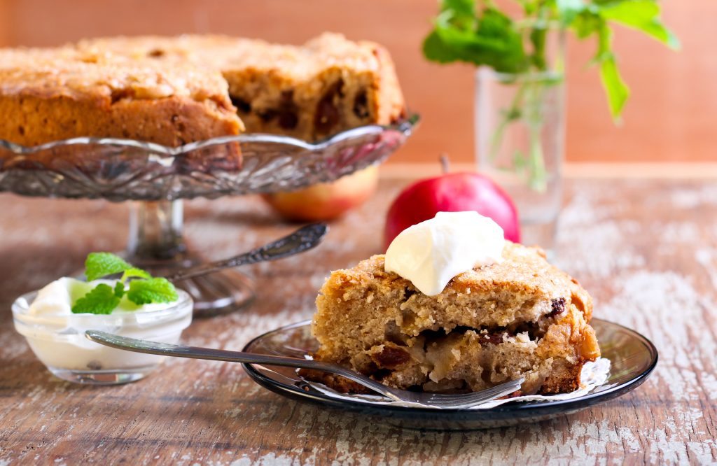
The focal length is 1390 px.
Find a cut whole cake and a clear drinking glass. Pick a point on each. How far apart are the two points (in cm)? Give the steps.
Cut whole cake: at (284, 79), depth ≈ 74.5 cm
Clear drinking glass: at (526, 140), depth ≈ 88.2 cm
Difference in the image plane ≈ 14.8 cm
Depth difference = 88.2 − 74.5 = 13.7 cm
Distance = √(difference in the image plane² + depth difference²) = √(14.8² + 13.7²) = 20.2 cm
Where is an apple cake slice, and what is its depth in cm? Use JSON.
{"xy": [457, 327], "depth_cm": 56.1}
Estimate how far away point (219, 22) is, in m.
1.204
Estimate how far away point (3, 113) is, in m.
0.674
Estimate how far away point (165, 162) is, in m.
0.660
